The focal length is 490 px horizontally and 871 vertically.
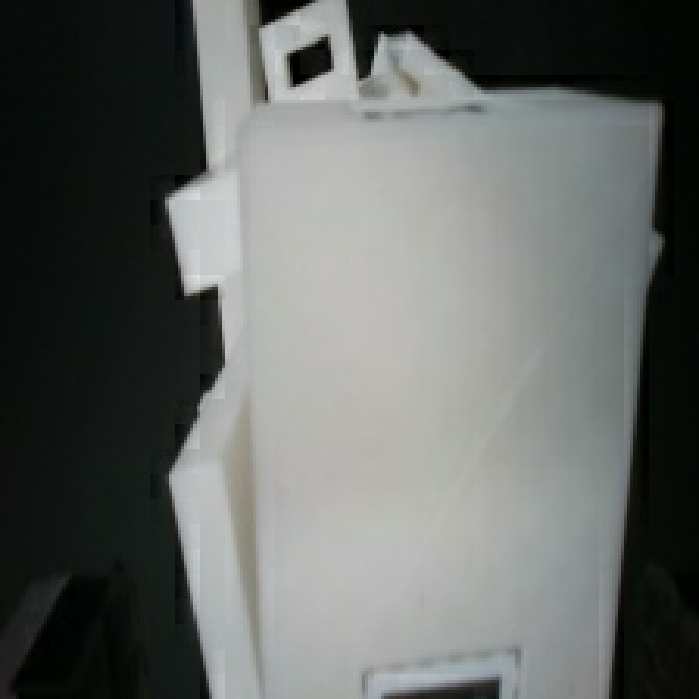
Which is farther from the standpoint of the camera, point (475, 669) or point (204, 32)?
point (204, 32)

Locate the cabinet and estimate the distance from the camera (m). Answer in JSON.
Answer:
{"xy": [422, 438], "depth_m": 0.076}

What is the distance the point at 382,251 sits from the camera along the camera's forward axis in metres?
0.071

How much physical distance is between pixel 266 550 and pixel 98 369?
0.203m

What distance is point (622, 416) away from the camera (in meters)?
0.076

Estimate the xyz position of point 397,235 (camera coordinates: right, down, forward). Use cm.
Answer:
(0.6, -0.9, 7.1)

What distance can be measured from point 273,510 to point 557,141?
0.052 meters

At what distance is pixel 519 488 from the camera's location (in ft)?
0.256

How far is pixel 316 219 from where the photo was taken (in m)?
0.070

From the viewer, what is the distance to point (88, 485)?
10.18 inches

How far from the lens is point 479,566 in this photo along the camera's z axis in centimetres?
8.0

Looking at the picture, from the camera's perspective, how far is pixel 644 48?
0.726 feet

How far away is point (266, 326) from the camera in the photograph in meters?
0.073

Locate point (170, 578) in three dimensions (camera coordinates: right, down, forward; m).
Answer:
(-0.099, 0.071, 0.266)

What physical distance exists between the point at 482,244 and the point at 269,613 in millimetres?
47

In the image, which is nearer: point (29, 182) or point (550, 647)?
point (550, 647)

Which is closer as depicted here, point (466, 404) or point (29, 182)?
point (466, 404)
